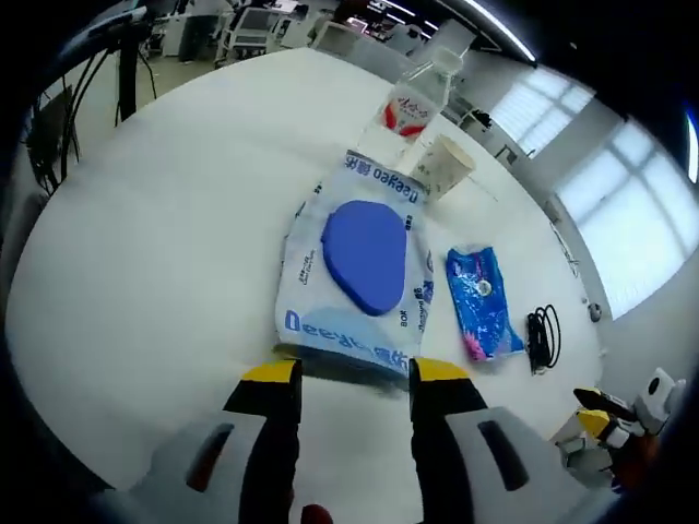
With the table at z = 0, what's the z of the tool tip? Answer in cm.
2.1 cm
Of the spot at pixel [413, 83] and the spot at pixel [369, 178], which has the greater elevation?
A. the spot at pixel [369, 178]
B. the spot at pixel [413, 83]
B
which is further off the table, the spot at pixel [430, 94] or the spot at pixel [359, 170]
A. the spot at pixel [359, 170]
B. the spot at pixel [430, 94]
B
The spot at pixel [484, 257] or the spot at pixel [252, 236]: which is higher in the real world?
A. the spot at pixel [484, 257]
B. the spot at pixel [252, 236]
A
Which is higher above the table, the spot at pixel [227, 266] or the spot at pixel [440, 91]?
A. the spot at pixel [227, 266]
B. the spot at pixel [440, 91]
B
